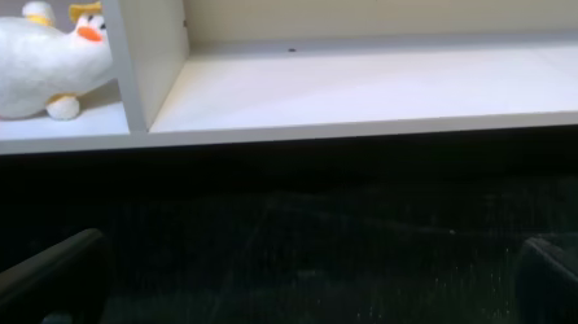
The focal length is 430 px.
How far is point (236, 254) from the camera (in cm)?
32.2
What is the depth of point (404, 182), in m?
0.397
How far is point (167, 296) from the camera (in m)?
0.290
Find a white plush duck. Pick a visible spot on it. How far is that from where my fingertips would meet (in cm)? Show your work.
Where the fingertips would meet: pixel (314, 240), depth: about 9.9 cm
White plush duck: pixel (31, 65), depth: about 30.1 cm
Ahead = object depth - fingertip depth = 30.1 - 9.9 = 20.2 cm
Right of the fingertips: about -20.1 cm
Down from the fingertips: about -6.3 cm
Straight-line distance = sqrt(ahead^2 + right^2 + down^2) = sqrt(20.2^2 + (-20.1)^2 + (-6.3)^2) = 29.2 cm
